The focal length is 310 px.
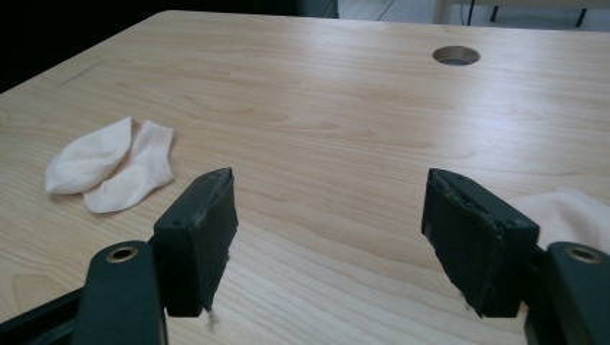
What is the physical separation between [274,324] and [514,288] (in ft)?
0.445

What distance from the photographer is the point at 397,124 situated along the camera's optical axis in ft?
0.920

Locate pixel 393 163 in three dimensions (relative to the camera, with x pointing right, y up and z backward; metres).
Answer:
(0.071, 0.007, -0.248)

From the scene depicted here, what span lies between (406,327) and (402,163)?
12.4 cm

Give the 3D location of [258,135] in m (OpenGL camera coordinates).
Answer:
(-0.043, 0.034, -0.294)

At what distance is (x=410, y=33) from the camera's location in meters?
0.410

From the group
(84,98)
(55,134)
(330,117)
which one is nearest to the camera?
(330,117)

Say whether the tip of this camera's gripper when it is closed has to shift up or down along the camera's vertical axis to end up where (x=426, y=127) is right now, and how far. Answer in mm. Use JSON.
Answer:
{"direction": "up", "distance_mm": 46}

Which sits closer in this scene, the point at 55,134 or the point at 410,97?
the point at 410,97

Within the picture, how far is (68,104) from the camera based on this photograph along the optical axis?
384 mm

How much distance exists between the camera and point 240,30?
0.486 metres

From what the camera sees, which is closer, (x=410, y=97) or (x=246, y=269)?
(x=246, y=269)

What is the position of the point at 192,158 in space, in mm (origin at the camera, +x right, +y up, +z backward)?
(-101, 12, -282)

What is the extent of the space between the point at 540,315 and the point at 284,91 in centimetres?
31.3

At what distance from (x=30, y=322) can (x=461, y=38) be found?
1.481 ft

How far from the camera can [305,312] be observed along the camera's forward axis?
0.574 feet

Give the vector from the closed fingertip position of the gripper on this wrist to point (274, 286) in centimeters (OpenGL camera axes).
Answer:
(-2.7, -6.2, -7.5)

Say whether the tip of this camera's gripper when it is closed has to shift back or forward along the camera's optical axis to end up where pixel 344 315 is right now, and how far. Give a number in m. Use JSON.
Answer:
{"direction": "forward", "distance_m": 0.059}

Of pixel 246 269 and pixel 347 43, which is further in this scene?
pixel 347 43

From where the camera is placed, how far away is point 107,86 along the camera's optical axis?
1.330 feet

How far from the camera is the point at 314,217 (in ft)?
0.721

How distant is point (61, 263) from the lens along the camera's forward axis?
0.218m

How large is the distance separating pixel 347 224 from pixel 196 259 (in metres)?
0.153

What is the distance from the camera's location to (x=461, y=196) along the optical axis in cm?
7.9

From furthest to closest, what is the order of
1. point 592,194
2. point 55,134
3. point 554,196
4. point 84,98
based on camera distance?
point 84,98, point 55,134, point 592,194, point 554,196

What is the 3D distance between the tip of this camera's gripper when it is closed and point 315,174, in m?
0.136

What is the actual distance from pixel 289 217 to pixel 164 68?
321 millimetres
